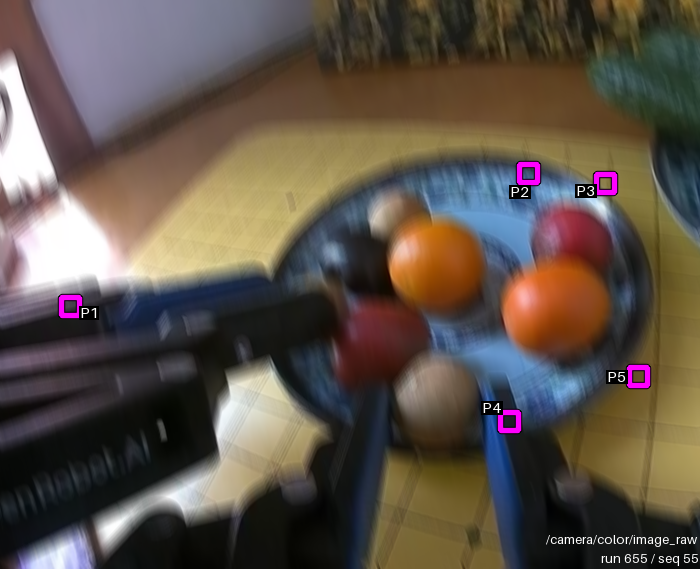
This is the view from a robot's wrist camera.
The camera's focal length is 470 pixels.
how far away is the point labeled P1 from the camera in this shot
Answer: 12.7 cm.
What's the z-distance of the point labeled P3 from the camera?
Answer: 20.0 cm.
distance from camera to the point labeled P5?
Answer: 13.3 cm.
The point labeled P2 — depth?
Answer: 19.9 cm.
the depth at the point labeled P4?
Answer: 9.6 cm.
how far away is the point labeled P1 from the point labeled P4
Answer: 12.8 cm.
